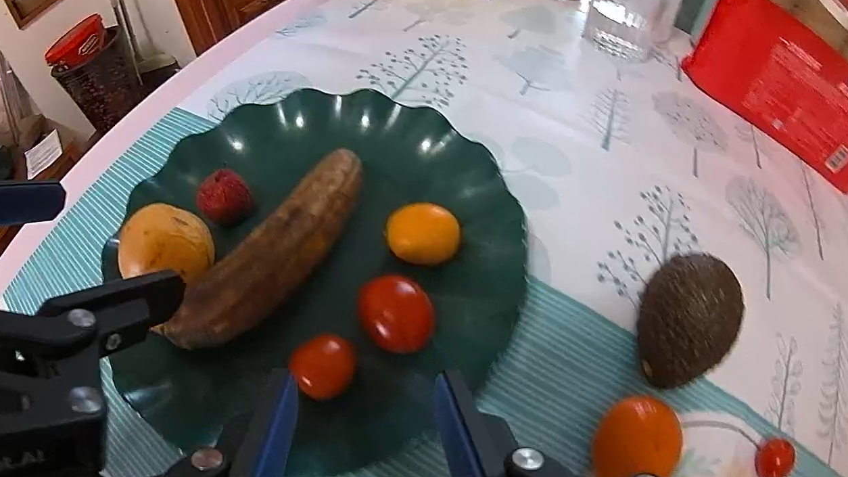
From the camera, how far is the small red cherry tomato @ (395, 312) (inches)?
7.2 inches or so.
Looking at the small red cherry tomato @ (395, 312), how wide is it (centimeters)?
I'd say 3.4 centimeters.
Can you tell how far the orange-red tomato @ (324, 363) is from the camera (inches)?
Close to 6.9 inches.
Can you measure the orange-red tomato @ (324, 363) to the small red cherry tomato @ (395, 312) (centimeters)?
Somewhere around 3.9 centimeters.
